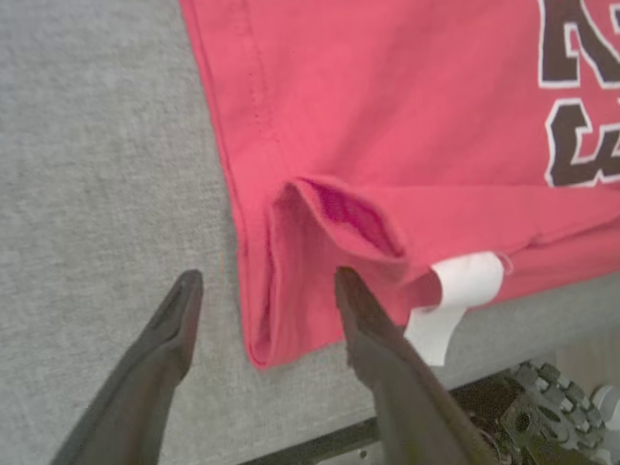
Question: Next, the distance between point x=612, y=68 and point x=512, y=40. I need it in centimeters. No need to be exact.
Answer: Looks like 7 centimetres.

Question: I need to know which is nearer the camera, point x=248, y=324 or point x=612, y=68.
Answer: Point x=248, y=324 is closer.

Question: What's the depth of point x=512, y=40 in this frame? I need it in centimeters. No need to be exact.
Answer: I'd say 15 centimetres.

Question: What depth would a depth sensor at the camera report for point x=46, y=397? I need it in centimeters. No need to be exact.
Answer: Around 9 centimetres.

